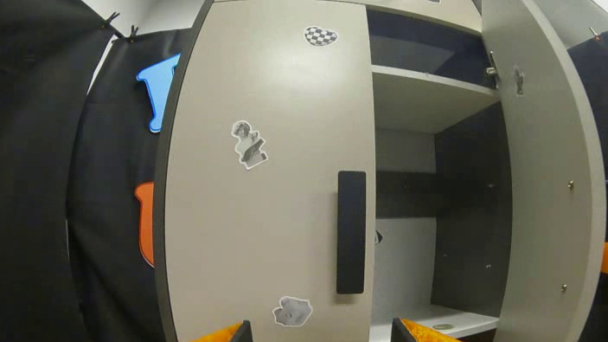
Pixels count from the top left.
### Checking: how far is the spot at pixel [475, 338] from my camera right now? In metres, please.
0.325 metres.

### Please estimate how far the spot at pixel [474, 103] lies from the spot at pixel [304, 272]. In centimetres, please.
40.3 centimetres.

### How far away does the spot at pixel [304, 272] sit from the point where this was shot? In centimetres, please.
28.1 centimetres.

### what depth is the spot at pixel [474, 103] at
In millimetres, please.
394 millimetres.

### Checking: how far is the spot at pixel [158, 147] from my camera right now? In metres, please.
0.289 metres.

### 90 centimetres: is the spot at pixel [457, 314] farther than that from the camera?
Nope.

